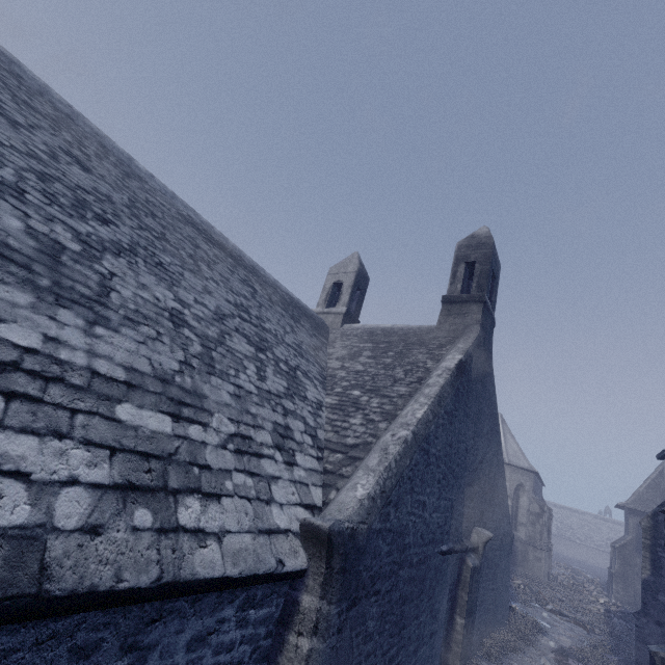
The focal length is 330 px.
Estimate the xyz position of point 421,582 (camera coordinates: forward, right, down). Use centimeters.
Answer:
(590, 158, 444)

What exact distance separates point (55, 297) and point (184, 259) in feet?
10.9

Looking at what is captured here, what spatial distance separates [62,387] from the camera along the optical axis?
102 inches

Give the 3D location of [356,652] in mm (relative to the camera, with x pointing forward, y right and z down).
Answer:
(3887, 285, 3735)

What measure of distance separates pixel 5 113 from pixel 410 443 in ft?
25.4

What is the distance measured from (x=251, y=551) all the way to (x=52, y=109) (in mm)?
8671

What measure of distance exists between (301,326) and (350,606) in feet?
24.0

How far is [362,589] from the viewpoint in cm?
392

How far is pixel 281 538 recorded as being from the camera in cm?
337

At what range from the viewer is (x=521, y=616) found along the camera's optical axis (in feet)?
44.4

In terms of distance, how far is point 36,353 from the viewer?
260cm

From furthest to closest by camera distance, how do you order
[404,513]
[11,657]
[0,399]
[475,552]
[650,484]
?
1. [650,484]
2. [475,552]
3. [404,513]
4. [0,399]
5. [11,657]

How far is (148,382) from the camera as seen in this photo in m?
3.36

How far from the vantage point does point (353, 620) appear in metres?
3.78

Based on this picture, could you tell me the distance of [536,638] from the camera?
39.6ft

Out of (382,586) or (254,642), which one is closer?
(254,642)

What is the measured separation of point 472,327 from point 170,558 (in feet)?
30.7

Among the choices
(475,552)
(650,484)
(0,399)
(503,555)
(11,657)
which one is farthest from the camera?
(650,484)

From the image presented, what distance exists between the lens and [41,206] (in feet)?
12.7

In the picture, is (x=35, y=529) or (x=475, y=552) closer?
(x=35, y=529)

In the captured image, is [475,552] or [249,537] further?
[475,552]

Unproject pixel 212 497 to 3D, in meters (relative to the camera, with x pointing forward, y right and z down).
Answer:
(3.04, -1.10, 1.51)

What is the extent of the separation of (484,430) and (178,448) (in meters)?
9.61
